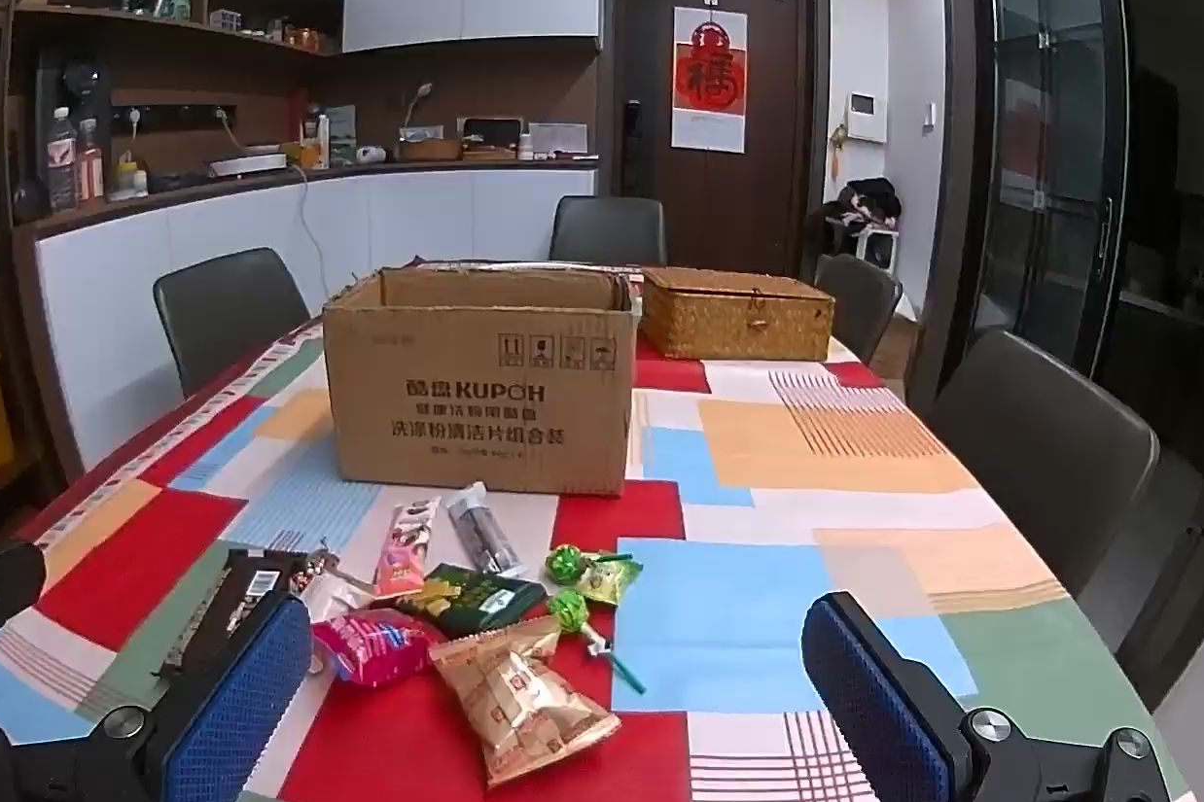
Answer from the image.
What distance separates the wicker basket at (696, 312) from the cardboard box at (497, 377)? 0.42 metres
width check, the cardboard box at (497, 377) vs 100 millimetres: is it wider yes
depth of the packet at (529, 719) 0.25 metres
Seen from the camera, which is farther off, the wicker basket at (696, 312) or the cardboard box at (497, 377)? the wicker basket
